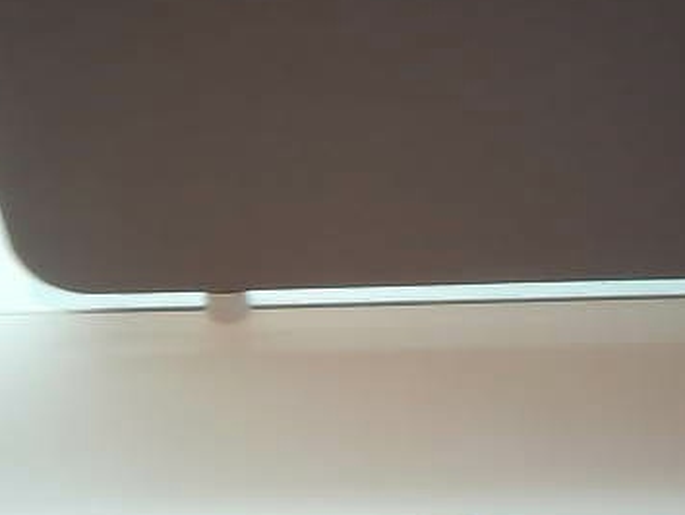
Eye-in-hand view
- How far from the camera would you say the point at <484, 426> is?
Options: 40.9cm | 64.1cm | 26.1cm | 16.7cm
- 40.9cm
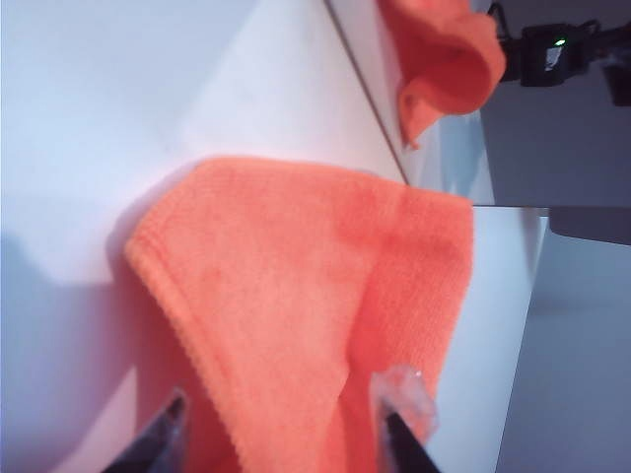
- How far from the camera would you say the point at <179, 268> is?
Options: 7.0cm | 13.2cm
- 13.2cm
